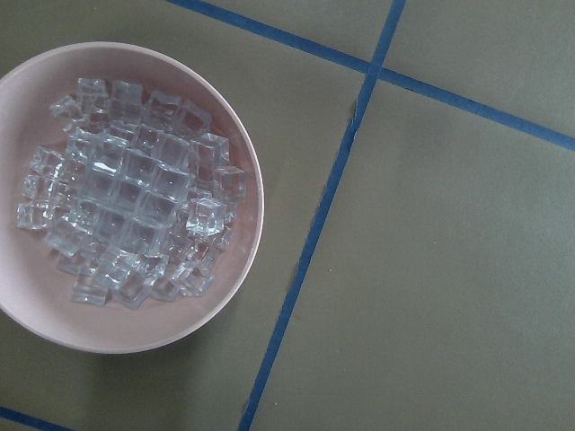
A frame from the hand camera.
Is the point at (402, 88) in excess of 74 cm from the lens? No
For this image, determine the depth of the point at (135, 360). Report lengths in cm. That's 37.6 cm.
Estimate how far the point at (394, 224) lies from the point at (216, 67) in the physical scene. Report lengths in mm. Close to 206 mm.
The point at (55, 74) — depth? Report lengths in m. The point at (55, 74) sits about 0.280 m away.
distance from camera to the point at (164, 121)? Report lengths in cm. The camera is 31.7 cm from the point at (164, 121).
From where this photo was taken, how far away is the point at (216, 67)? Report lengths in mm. 355 mm or so.
